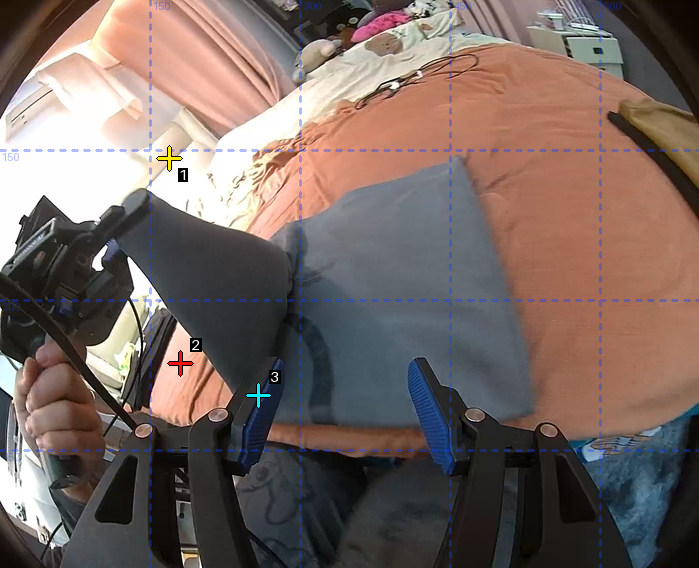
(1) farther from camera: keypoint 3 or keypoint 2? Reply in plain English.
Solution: Keypoint 2 is deeper.
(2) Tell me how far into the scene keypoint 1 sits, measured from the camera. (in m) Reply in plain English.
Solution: Approximately 1.280 meters.
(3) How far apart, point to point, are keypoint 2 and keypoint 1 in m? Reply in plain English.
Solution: Roughly 1.451 meters.
